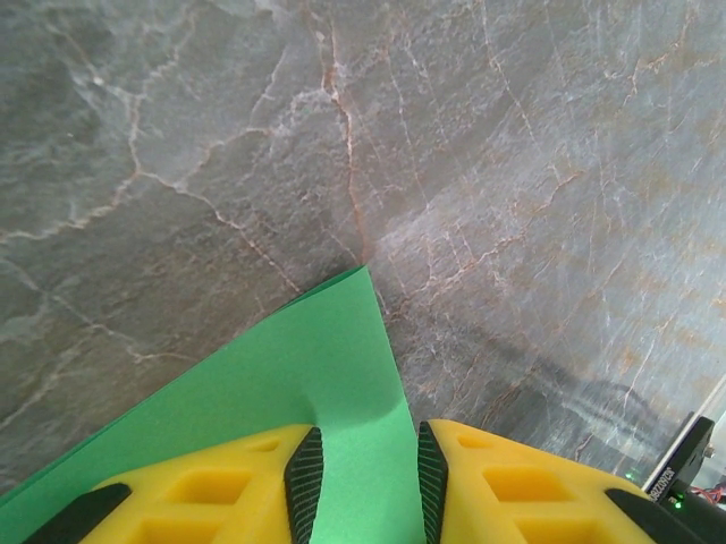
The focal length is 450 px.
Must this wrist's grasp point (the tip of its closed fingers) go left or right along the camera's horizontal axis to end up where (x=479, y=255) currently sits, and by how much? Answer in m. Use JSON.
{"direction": "right", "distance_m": 0.029}

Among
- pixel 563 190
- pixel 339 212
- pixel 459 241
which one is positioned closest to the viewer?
pixel 339 212

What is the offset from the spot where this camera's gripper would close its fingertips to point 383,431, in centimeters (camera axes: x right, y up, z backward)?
(0.5, -0.3, -1.4)

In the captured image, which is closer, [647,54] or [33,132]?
[33,132]

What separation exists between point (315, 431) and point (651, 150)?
0.494 ft

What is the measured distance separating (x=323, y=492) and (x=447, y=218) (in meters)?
0.068

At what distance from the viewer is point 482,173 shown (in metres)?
0.101

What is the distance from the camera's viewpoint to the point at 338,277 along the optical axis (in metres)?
0.084

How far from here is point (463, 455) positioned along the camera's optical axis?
0.238 feet

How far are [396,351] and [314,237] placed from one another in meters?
0.037

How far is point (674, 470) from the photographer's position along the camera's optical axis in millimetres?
356

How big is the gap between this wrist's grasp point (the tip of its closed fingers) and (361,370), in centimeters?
1.4

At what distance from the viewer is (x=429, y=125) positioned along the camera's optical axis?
0.086 m

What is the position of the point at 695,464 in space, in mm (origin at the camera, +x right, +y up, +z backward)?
(292, -165, -382)

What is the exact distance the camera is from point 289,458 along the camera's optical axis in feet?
0.236

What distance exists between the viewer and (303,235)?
7.6 cm

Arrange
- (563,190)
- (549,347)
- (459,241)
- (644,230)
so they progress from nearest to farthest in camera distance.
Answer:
1. (459,241)
2. (563,190)
3. (549,347)
4. (644,230)

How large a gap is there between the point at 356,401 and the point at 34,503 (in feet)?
0.189

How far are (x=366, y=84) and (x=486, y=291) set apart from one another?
6.4 cm

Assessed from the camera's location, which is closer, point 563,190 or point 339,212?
point 339,212

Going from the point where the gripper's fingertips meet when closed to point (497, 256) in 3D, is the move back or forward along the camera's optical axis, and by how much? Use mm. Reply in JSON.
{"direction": "forward", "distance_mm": 21}

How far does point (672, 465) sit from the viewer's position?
359 millimetres

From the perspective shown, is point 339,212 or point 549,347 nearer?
point 339,212

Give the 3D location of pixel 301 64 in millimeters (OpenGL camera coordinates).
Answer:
(-8, 31, -67)

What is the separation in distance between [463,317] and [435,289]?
0.052 feet

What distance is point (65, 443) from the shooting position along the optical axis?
62 millimetres

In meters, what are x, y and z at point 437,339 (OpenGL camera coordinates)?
(0.020, -0.016, -0.109)
